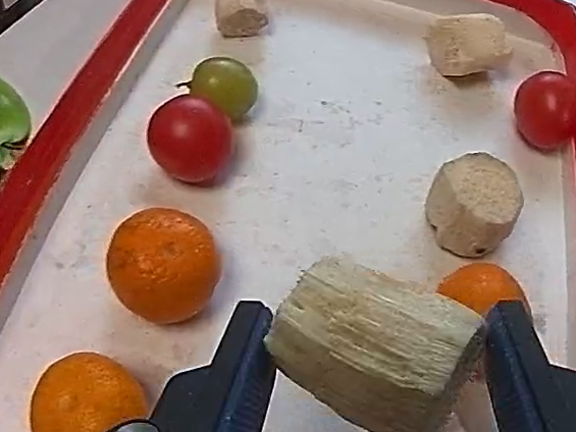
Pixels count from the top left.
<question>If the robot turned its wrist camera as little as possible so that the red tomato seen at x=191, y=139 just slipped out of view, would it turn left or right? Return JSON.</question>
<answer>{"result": "right"}</answer>
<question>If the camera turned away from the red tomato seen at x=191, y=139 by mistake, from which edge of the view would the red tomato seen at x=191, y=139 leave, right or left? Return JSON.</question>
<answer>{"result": "left"}</answer>
